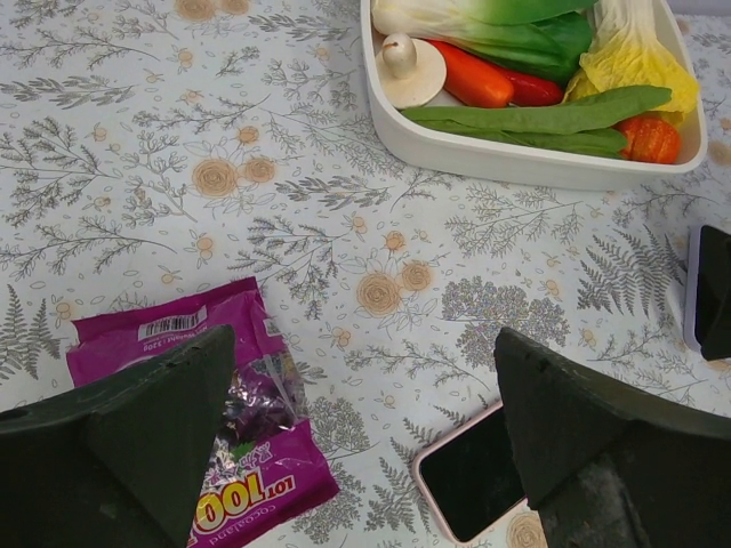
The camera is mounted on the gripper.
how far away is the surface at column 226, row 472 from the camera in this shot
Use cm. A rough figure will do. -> 27
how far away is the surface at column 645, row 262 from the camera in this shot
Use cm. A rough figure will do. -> 48
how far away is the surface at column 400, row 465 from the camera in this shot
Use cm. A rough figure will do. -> 36
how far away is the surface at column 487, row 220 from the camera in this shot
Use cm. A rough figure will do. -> 45
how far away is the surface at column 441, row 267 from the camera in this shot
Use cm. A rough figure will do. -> 42
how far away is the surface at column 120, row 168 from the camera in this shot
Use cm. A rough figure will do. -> 39
